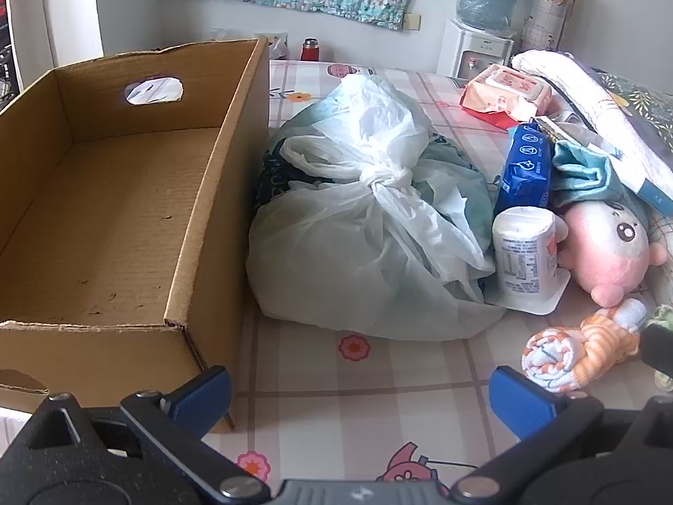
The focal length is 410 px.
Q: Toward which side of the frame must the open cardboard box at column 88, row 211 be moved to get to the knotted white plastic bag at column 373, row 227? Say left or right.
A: right
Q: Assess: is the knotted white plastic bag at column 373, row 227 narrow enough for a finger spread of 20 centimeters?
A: yes
